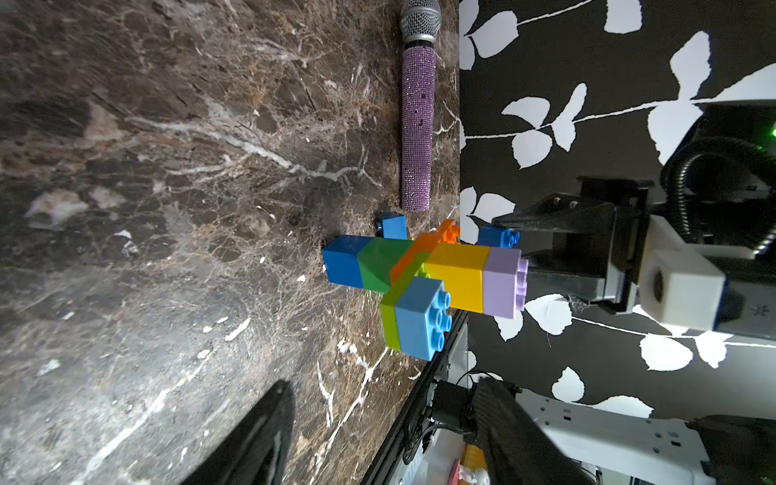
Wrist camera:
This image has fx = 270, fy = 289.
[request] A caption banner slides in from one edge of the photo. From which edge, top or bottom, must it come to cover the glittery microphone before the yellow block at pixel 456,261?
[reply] top
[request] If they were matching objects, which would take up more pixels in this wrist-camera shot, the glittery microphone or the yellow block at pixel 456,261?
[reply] the yellow block
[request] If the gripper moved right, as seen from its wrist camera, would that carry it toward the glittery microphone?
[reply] yes
